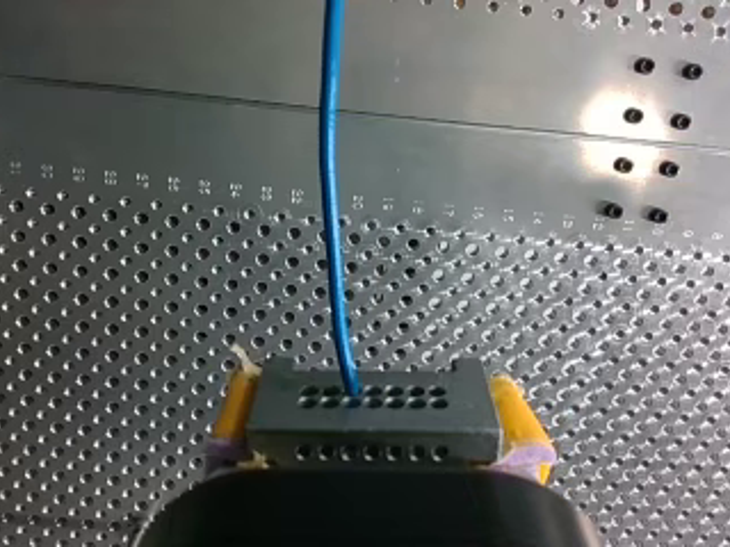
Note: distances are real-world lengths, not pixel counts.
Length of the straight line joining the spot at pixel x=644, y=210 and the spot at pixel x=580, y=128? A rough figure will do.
0.07 m

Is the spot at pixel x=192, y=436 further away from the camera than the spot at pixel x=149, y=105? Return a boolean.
true

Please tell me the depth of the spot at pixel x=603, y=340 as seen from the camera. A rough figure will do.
0.48 m

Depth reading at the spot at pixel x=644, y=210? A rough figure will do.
0.45 m

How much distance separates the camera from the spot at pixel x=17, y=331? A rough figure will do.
0.47 m

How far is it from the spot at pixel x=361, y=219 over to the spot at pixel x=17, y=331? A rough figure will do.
0.25 m

